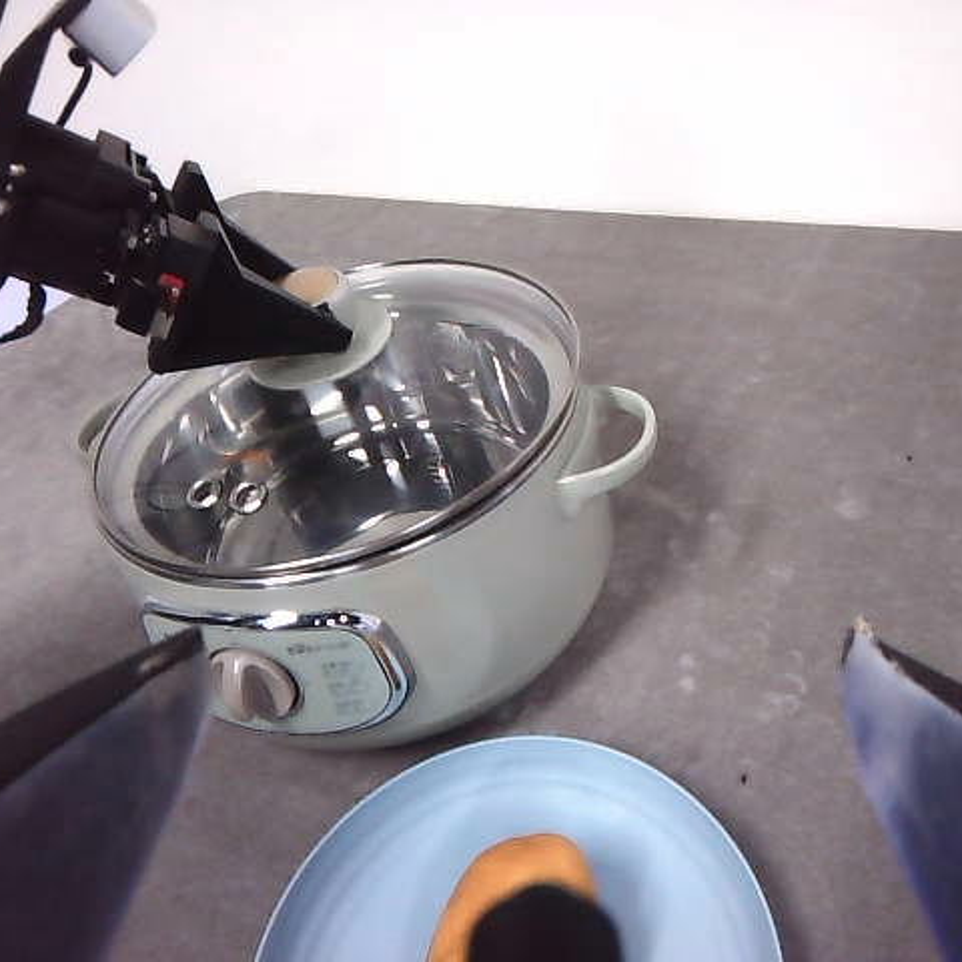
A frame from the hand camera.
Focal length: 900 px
1. Would the gripper still be short of the lid near 287,465 after advancing 800 mm in the direction it points?
no
2. How far off is the plate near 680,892 from the hand's fingertips, in mm? Tell me briefly.
Measured from the fingertips, the plate is 279 mm away.
3. The gripper needs to line up with the lid near 287,465; what side-to-side move does that take, in mm? Use a full sentence.
The left/right displacement of the lid near 287,465 relative to the tool tip is 136 mm to the left.
